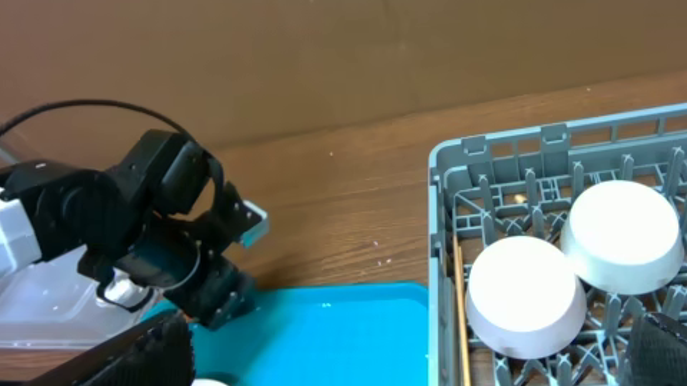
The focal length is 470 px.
end effector approach distance the white bowl @ (x=524, y=295):
265 millimeters
the white bowl @ (x=524, y=295) lateral side relative to the gripper:
right
